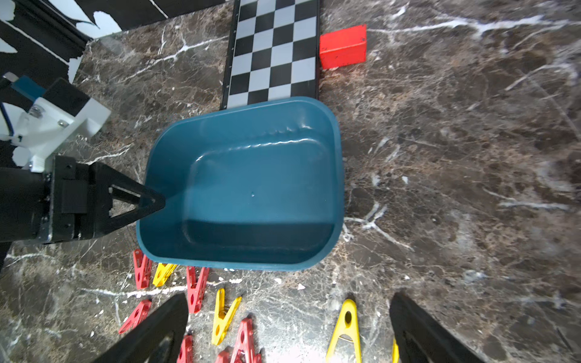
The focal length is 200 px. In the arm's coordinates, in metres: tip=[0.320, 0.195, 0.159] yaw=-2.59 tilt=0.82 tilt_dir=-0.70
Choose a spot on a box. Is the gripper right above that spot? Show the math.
Box: pixel (251, 188)
Going straight down, the gripper lands at: (330, 274)
Gap right in the picture ≈ -0.101 m
Gap up in the picture ≈ 0.101 m
Picture right, in the arm's axes = (cos(yaw), sin(yaw)) = (cos(-2.59), sin(-2.59)) = (-0.852, -0.524)
Picture up, in the arm's axes = (-sin(yaw), cos(yaw)) = (0.524, -0.852)
Move = gap right · picture right + gap up · picture up = -0.101 · (-0.852, -0.524) + 0.101 · (0.524, -0.852) = (0.139, -0.033) m
Goal = tip + move = (0.320, 0.195) + (0.139, -0.033) = (0.459, 0.162) m
Length of the move = √(0.139² + (-0.033)²) = 0.143 m
Lined up (within 0.02 m)? 0.143 ≥ 0.02, so no
